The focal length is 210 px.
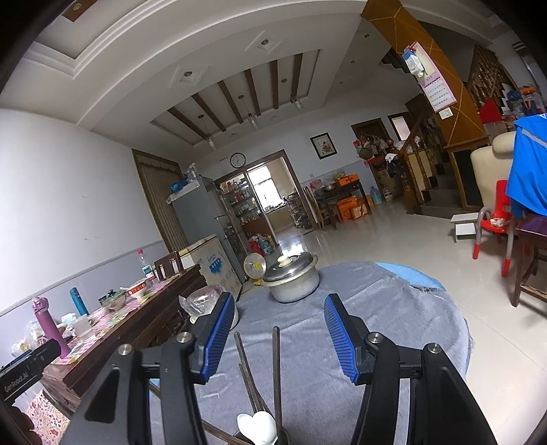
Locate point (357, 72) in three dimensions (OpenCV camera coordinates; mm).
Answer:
(1723, -3634, 3166)

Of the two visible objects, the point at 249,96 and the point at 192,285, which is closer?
the point at 192,285

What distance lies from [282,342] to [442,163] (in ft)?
11.89

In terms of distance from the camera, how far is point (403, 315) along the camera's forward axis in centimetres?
38.5

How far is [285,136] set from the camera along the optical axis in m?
4.55

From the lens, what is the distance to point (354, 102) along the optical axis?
4.28m

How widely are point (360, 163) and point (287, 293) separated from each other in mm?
4875

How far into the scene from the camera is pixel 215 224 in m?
3.11

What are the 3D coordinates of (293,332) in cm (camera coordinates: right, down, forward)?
(4.4, 24.2, 52.2)

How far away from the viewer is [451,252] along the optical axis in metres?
1.38

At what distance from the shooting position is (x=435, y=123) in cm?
238.4

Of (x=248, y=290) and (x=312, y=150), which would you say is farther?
(x=312, y=150)

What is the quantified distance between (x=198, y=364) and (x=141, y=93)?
2660 millimetres

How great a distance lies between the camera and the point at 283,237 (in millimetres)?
5223

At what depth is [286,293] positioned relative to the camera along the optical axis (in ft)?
2.26

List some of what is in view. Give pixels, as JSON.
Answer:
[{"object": "white spoon", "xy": [258, 427]}]

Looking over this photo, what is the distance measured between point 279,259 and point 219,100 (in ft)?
10.28
